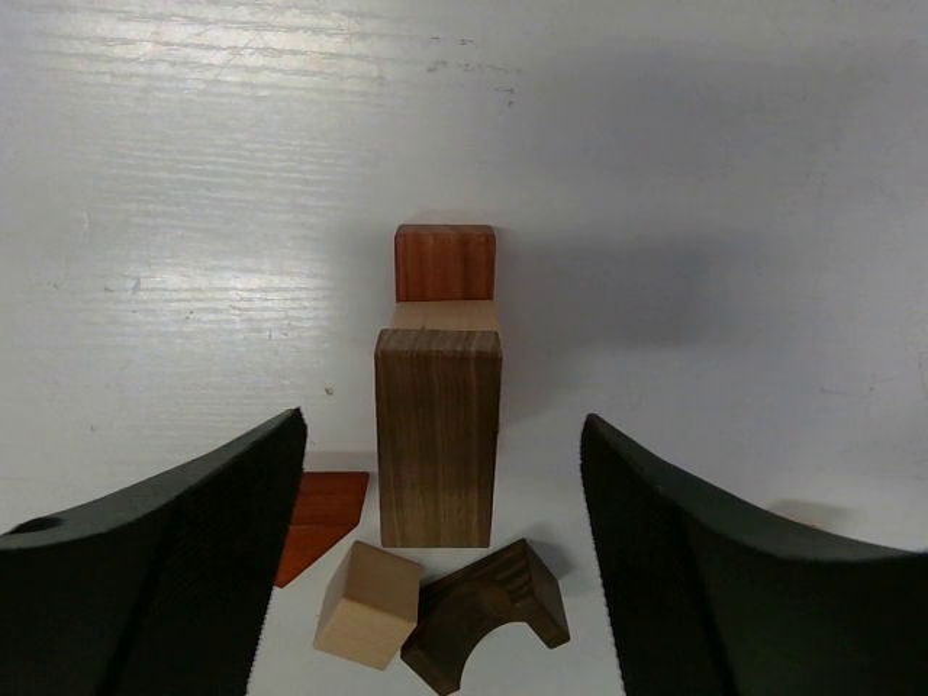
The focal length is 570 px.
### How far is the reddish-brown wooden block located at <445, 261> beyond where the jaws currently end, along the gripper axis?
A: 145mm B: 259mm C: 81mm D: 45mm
D

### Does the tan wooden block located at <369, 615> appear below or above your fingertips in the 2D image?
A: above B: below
B

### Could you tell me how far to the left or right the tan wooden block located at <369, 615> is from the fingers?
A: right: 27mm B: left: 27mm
B

